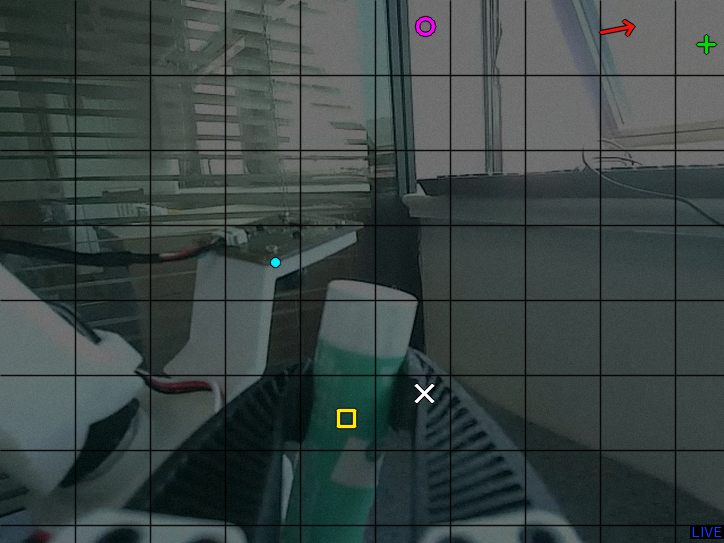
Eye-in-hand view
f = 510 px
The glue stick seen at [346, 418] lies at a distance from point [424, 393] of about 0.020 metres.
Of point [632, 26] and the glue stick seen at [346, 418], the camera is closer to the glue stick seen at [346, 418].
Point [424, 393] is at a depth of 0.109 metres.
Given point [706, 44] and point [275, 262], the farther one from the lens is point [706, 44].
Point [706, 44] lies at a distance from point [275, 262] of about 0.792 metres.
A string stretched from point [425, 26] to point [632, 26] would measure 0.320 metres.
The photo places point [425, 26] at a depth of 0.702 metres.
